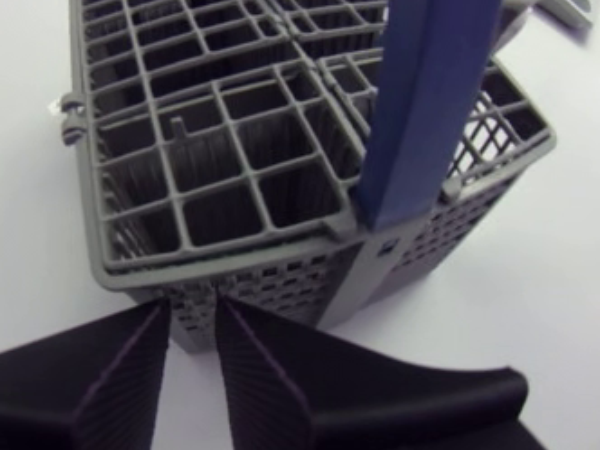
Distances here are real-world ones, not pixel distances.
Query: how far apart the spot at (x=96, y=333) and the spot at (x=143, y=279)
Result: 0.030 meters
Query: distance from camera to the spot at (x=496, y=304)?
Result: 0.219 meters
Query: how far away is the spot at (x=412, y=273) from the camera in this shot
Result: 0.204 meters
